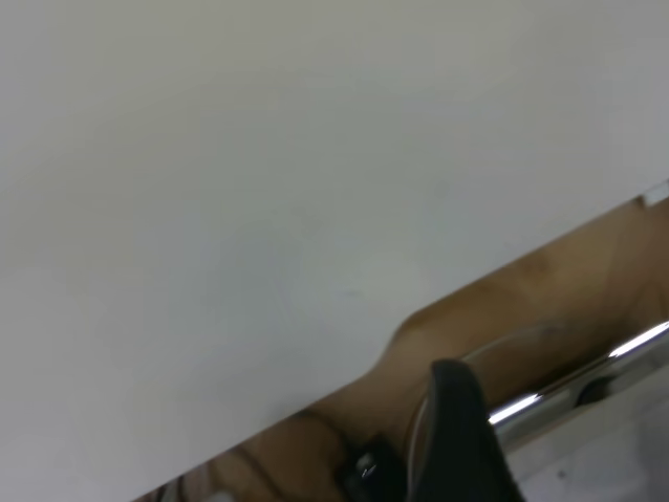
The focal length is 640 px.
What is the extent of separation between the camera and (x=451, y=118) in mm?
497

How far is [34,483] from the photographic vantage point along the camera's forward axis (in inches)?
18.09

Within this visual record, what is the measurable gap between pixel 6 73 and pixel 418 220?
33.7 centimetres

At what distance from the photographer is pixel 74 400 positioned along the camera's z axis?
18.44 inches

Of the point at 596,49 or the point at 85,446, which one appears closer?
the point at 85,446

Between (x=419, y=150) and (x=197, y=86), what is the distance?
7.04 inches

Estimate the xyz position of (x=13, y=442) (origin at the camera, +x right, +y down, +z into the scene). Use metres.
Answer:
(-0.229, 0.137, 0.464)

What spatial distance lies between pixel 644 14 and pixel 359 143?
24.7 centimetres

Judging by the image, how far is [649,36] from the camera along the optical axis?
50.5cm

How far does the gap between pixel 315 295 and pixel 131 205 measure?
0.154 m

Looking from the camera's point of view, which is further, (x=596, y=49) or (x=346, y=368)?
(x=596, y=49)

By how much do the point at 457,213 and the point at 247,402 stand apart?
0.210m

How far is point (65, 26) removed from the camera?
1.674 ft

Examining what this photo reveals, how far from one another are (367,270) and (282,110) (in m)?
0.141

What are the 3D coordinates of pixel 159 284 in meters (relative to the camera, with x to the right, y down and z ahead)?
(-0.130, 0.025, 0.481)

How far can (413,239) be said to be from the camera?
0.484 meters

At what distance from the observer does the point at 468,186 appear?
490mm

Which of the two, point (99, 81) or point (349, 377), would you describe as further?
point (99, 81)

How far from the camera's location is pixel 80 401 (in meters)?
0.468

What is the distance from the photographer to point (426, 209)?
487mm

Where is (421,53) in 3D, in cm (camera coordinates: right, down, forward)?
(6.7, -15.4, 50.5)
